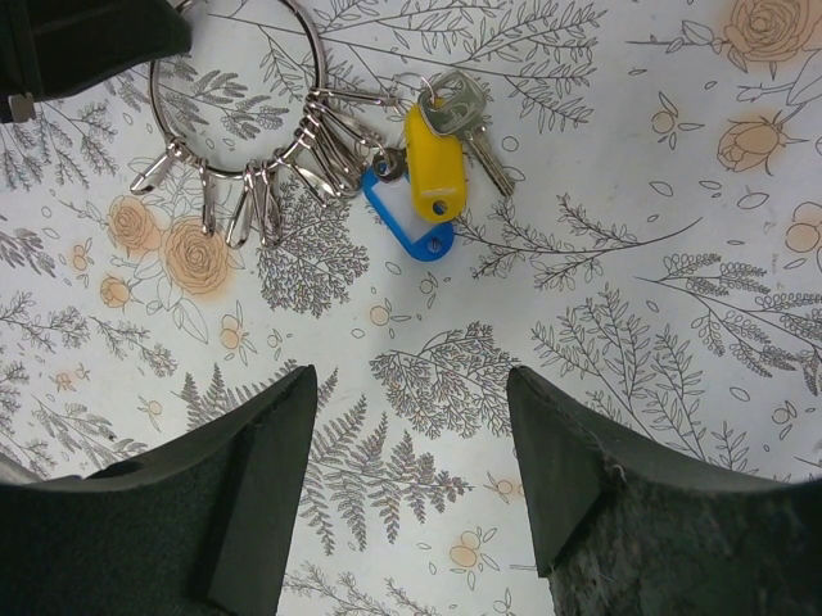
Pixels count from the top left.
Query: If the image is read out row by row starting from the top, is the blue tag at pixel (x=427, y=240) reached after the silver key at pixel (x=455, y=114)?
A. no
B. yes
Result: B
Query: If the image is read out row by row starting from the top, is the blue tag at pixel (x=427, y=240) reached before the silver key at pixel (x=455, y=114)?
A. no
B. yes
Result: A
